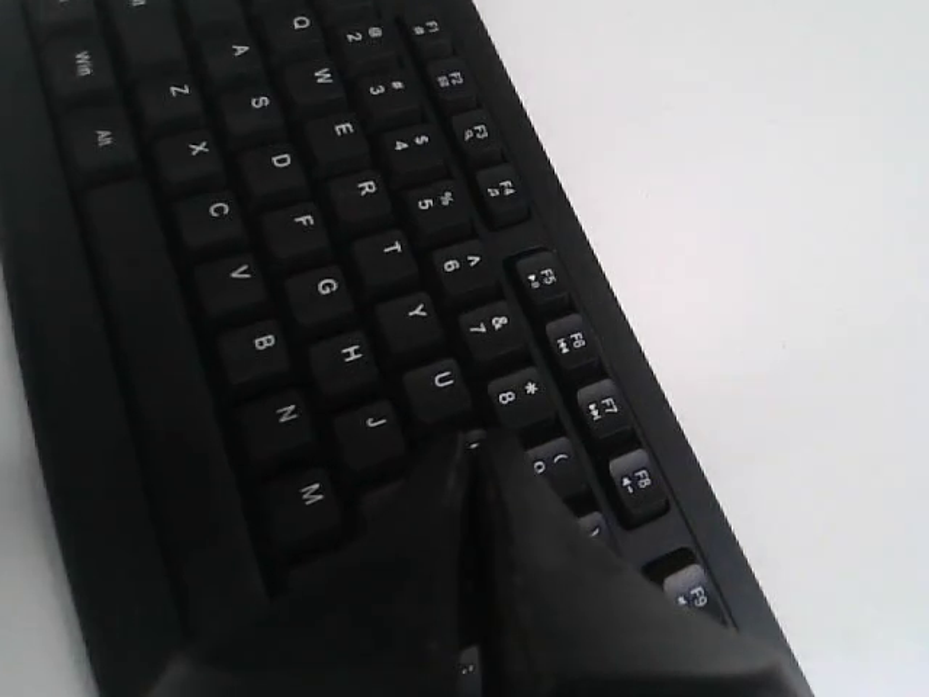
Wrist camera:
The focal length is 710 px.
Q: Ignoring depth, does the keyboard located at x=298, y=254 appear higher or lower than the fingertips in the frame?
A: higher
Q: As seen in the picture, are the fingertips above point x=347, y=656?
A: yes
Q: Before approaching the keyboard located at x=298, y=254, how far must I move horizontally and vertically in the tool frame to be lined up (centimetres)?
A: 4.3 to the left / 2.5 up
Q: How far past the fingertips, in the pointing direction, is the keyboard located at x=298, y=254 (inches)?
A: 3.1
